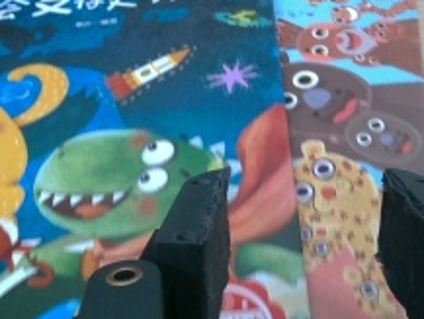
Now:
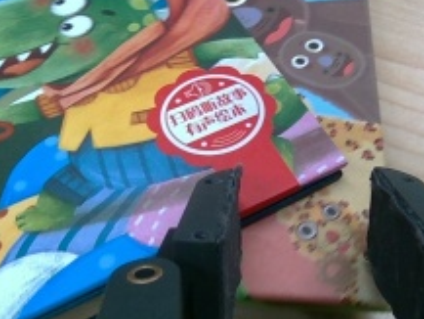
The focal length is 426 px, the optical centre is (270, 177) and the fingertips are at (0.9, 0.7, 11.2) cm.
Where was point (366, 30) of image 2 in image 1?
[423, 109]
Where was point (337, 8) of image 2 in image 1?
[397, 92]
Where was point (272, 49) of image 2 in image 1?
[339, 127]
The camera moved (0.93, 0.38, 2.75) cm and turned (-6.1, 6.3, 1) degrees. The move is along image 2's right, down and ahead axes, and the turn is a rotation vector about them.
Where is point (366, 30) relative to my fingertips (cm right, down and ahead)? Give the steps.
Same point in image 1: (423, 109)
Lens distortion: small
With the camera's turn undone = (423, 109) rotated by (6.1, -6.3, -1) degrees = (373, 62)
Shift in y = 62 − 30 = 32 px
Pixels from centre = 62 − 177 = -115 px
Depth = (focal length × move down − pixels from centre × move ahead) ÷ shift = (426 × 0.38 − (-115) × 2.75) ÷ 32 = (161.88 − (-316.25)) ÷ 32 = 478.13 ÷ 32 = 14.9 cm
Right of the camera = (x − centre x) × depth ÷ focal length = (366 − 270) × 14.9 ÷ 426 = 3.4 cm
Down from the camera = (y − centre y) × depth ÷ focal length = (30 − 177) × 14.9 ÷ 426 = -5.1 cm
Offset = (right, down, depth) − fingertips = (3.4, -5.1, 14.9) − (0.9, 0.7, 11.2) = (2.5, -5.8, 3.7) cm
If I closed now, would that point be between the fingertips? no
